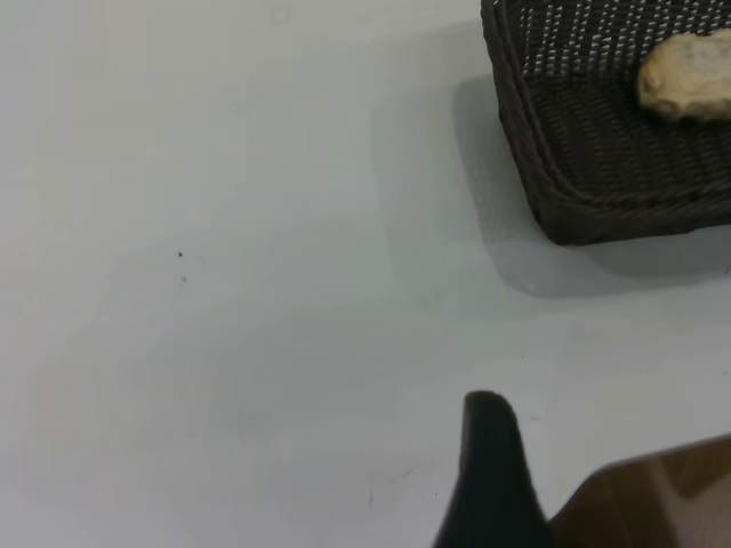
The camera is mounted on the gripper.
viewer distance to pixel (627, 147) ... 19.8 in
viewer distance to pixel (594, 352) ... 17.6 in
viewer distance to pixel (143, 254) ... 19.0 in
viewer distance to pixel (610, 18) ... 19.9 in
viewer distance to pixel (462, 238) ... 19.1 in
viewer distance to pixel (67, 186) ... 20.0 in
